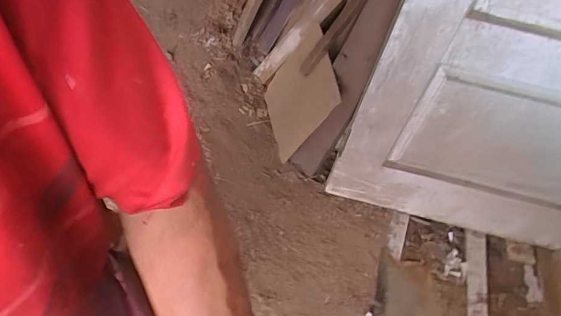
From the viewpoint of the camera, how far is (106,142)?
0.773 ft

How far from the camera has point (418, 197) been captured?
129.8cm

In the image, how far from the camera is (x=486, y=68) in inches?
37.01

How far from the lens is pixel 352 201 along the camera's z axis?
4.521 ft

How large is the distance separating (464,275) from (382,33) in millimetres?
806

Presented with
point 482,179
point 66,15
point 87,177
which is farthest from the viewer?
point 482,179

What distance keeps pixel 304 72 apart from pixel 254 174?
1.269 feet

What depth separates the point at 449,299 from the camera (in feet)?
4.088

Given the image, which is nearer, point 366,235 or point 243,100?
point 366,235

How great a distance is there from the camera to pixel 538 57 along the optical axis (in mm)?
897

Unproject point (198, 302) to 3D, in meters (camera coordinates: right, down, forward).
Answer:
(-0.060, 0.105, 0.291)

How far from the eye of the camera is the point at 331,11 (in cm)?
135.5

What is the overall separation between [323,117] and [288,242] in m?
0.414

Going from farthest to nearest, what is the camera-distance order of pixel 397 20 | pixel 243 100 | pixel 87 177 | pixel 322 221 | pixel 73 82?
pixel 243 100, pixel 322 221, pixel 397 20, pixel 87 177, pixel 73 82

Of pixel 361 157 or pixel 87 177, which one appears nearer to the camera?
pixel 87 177

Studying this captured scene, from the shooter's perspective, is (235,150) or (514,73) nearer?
(514,73)

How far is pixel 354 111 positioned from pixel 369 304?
582 mm

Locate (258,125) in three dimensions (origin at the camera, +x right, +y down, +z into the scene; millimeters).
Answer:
(-82, -119, 1479)

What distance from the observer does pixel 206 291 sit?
291 mm

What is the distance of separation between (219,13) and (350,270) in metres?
1.180

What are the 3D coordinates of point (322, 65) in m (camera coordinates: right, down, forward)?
(0.131, -0.287, 1.249)

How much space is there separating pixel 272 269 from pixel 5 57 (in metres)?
1.148

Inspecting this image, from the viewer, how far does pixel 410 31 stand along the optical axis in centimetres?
90.3
